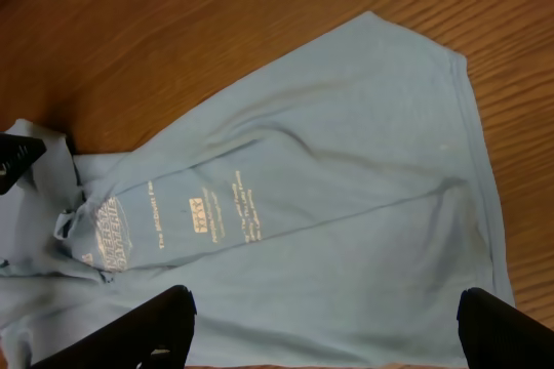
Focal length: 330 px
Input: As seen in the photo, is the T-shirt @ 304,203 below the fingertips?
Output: No.
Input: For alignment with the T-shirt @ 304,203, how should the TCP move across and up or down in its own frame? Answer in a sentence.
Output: Move 2.4 centimetres to the left and 9.7 centimetres down.
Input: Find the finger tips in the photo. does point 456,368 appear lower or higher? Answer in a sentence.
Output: In the photo, point 456,368 appears lower than the finger tips.
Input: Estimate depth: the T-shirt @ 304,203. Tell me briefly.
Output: Looks like 35.8 centimetres.
